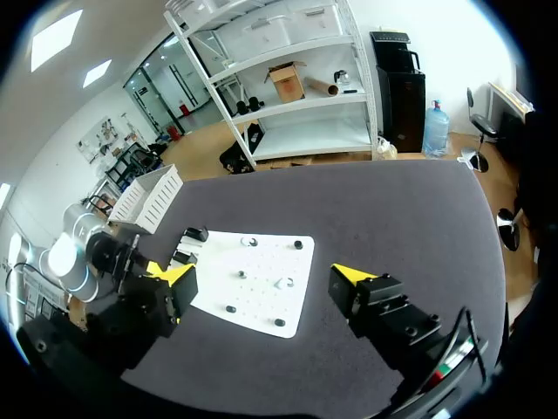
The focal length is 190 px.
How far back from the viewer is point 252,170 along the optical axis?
1.83 m

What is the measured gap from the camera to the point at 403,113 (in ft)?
3.39

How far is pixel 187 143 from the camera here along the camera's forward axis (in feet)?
11.43

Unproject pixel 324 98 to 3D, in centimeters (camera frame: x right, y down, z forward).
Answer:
(38.4, -71.4, 106.5)

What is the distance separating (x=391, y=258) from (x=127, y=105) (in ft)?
18.29

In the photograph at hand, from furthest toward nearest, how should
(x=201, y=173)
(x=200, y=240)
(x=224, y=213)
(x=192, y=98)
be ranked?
(x=192, y=98) > (x=201, y=173) > (x=224, y=213) > (x=200, y=240)

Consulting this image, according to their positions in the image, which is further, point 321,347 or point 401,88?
point 401,88

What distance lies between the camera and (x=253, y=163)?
177.0 cm

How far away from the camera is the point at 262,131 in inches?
78.47

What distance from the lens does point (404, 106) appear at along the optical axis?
3.211ft

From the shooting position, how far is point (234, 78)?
1.53 meters

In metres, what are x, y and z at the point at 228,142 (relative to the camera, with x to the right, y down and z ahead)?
(-0.584, -0.903, 2.606)

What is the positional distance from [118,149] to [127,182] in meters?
1.08

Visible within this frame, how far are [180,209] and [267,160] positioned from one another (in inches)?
55.02

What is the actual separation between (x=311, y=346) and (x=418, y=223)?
24.3 cm

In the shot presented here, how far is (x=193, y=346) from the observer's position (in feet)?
0.74

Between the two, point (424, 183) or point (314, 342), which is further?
point (424, 183)

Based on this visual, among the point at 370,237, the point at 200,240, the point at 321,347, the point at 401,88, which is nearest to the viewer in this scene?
the point at 321,347

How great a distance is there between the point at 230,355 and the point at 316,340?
0.13 meters

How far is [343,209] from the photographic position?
30.1cm

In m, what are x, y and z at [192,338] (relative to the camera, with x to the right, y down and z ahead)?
(-0.132, 0.234, 0.236)

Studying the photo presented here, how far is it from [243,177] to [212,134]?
310.9 cm

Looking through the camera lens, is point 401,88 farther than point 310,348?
Yes
